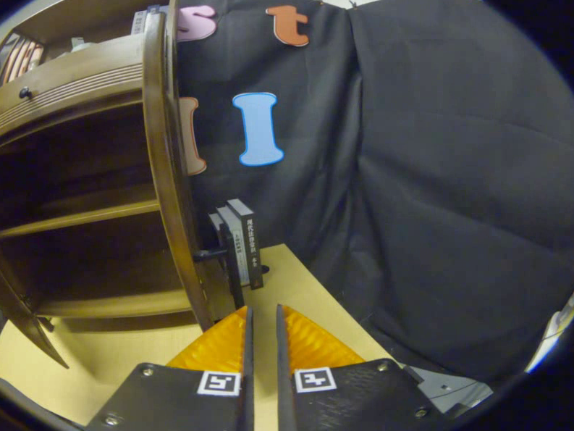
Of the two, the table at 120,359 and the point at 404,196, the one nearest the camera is the table at 120,359.
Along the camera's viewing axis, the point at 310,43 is 74.1 cm out.
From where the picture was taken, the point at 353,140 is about 92.4 cm away.
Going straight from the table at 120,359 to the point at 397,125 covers 122.7 cm.
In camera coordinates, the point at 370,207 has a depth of 95.8 cm.
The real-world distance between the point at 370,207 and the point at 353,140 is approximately 33.4 cm.
